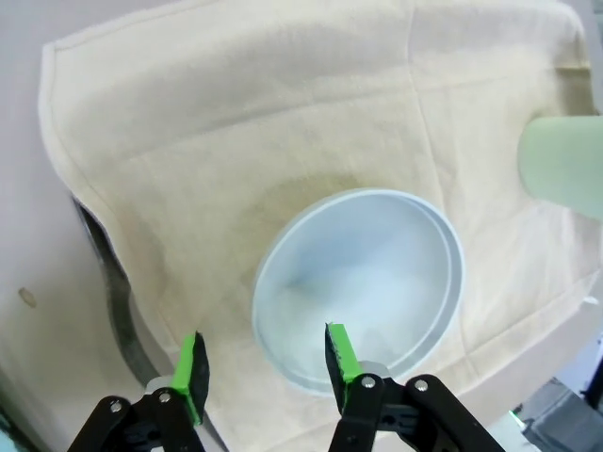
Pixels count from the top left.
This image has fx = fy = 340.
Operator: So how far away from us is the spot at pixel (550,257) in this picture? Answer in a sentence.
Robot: I'd say 26.5 centimetres.
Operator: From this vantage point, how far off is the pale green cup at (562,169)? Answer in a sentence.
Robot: The pale green cup at (562,169) sits about 17.7 centimetres away.
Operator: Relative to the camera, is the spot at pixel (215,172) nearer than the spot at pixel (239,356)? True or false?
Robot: True
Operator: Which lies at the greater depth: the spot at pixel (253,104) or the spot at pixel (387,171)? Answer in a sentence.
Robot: The spot at pixel (387,171) is further.
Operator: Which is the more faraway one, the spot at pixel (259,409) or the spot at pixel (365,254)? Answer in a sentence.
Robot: The farther one is the spot at pixel (259,409).
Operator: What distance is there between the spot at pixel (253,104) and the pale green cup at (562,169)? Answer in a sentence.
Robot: That's roughly 20.4 centimetres.
